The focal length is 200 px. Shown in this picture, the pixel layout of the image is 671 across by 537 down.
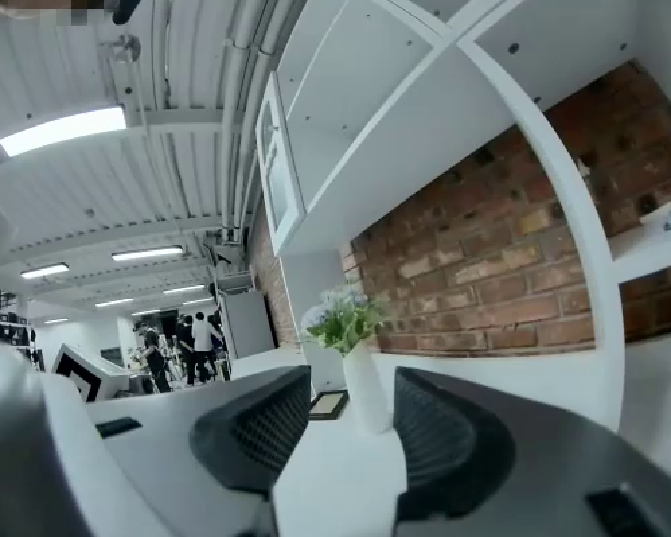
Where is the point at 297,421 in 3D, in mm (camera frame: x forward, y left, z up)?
(87, 20, -77)

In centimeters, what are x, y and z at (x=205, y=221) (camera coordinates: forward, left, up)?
(305.4, 219.1, 78.8)

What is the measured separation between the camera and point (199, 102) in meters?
1.29

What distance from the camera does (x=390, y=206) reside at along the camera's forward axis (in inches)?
20.13

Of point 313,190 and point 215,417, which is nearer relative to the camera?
point 215,417

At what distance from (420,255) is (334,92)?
1.669ft

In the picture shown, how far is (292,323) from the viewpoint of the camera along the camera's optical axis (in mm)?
1835

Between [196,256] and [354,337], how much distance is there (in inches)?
176.86

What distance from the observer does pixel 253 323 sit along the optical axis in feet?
8.46

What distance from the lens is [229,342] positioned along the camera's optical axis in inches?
94.17

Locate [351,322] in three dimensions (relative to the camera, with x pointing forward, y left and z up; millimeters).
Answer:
(379, -31, -103)

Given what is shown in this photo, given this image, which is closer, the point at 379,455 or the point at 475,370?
the point at 379,455

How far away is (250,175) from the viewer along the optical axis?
6.315 ft

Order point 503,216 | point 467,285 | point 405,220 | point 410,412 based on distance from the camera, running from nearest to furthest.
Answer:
point 410,412 → point 503,216 → point 467,285 → point 405,220

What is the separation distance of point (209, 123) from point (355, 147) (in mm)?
1875

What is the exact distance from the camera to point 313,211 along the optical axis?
0.44 m

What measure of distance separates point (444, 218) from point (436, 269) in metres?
0.14

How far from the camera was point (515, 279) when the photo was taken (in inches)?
13.38

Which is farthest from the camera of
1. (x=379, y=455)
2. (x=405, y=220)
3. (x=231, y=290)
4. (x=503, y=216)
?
(x=231, y=290)

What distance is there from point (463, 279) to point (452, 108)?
1.246 ft

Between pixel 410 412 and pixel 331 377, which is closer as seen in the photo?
pixel 410 412

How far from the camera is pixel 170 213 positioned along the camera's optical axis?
8.667ft

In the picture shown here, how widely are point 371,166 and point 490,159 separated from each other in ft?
0.93
